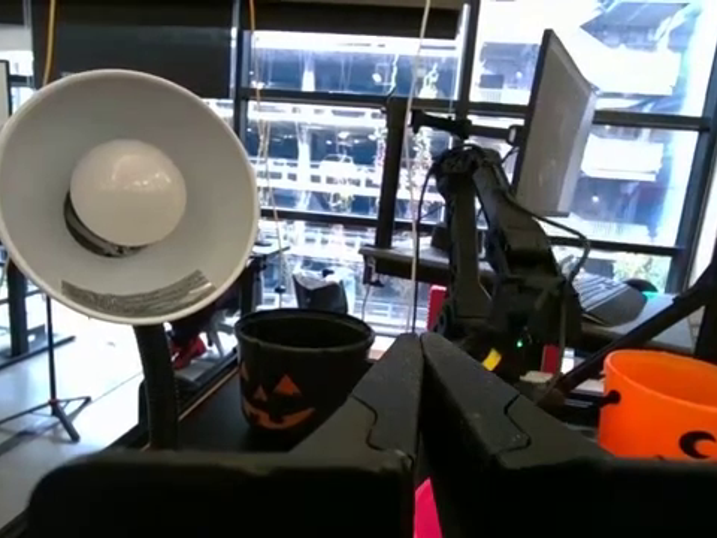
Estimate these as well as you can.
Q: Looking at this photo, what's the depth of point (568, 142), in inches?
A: I'd say 49.3 in.
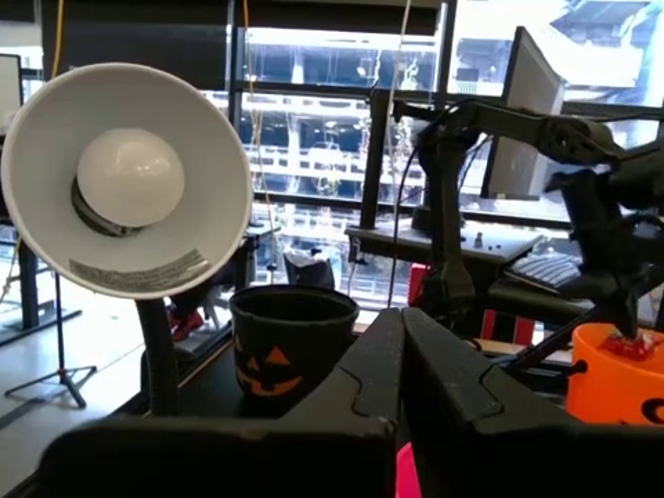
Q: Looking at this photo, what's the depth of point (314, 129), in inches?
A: I'd say 130.1 in.
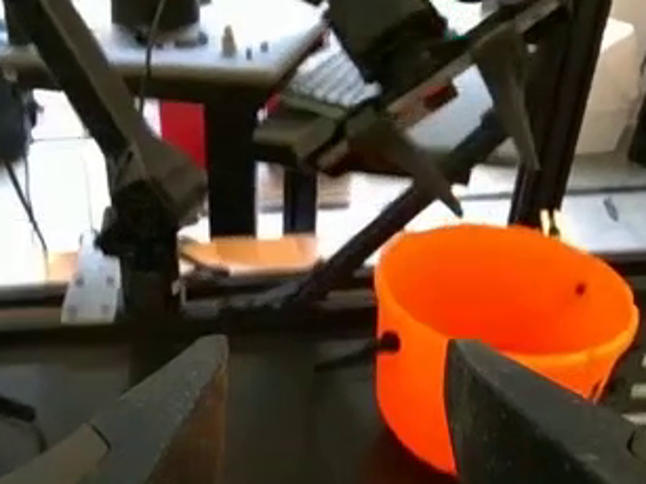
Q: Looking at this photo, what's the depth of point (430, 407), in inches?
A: I'd say 17.9 in.
